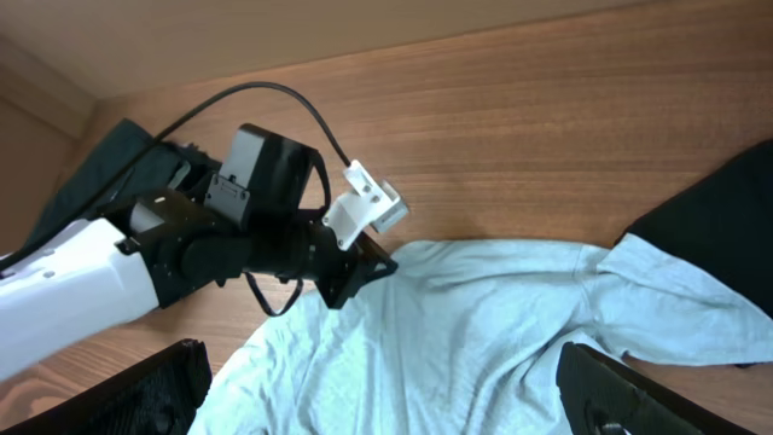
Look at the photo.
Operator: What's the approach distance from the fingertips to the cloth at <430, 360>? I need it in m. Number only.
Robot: 0.247
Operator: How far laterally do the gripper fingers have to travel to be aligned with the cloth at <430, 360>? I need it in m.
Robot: 0.050 to the right
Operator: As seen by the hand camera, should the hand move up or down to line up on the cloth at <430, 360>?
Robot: down
